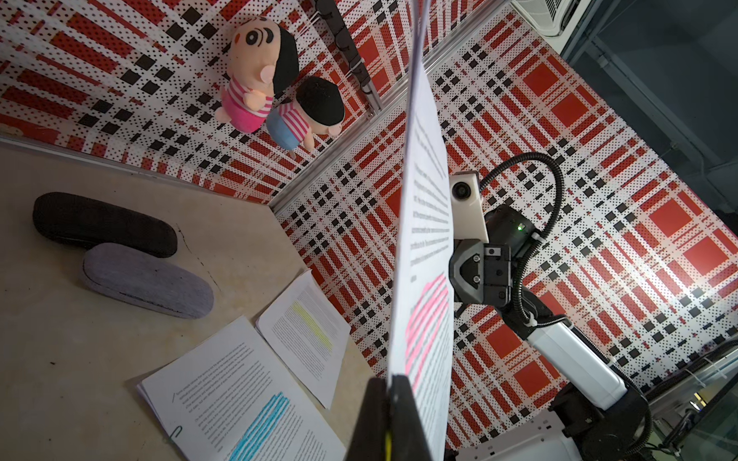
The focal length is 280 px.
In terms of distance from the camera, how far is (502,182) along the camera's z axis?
791 millimetres

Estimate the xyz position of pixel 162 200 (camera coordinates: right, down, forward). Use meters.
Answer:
(-0.387, -0.052, 0.558)

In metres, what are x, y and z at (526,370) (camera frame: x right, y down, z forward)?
(0.430, 0.356, 0.743)

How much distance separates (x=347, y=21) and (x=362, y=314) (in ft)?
2.36

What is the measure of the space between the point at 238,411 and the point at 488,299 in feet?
1.23

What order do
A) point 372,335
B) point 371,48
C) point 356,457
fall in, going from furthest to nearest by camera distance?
1. point 372,335
2. point 371,48
3. point 356,457

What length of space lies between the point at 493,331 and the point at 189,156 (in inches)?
34.09

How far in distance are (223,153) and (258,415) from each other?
54.7cm

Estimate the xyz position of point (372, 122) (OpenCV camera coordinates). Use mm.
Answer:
(15, -320, 902)

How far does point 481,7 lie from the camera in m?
0.81

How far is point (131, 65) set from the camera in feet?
1.51

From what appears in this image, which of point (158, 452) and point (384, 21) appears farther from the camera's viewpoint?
point (384, 21)

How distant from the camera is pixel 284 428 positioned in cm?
45.7

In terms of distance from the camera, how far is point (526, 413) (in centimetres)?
73.6

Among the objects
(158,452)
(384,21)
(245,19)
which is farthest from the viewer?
(384,21)

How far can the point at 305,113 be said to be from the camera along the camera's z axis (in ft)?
2.05

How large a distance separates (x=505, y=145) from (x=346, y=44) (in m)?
0.50

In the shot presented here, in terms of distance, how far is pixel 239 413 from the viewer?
1.361ft

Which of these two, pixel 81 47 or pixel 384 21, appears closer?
pixel 81 47

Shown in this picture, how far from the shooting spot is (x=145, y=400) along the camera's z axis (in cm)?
33.6

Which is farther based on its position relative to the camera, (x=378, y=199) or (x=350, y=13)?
(x=378, y=199)

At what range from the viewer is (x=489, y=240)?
364 mm

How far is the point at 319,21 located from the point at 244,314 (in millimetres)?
547
